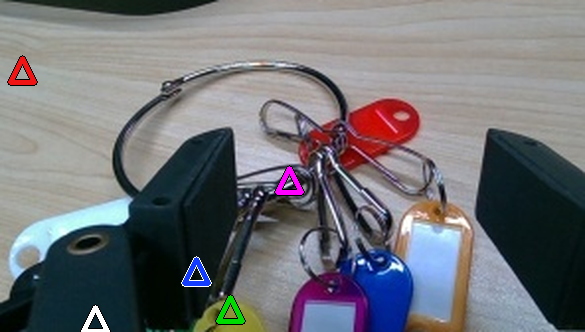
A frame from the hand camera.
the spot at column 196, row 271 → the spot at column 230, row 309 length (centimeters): 4
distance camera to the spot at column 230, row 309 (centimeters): 11
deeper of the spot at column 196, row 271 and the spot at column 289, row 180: spot at column 289, row 180
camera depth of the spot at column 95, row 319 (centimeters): 5
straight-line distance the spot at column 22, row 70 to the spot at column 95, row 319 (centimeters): 22
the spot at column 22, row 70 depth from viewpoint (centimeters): 23
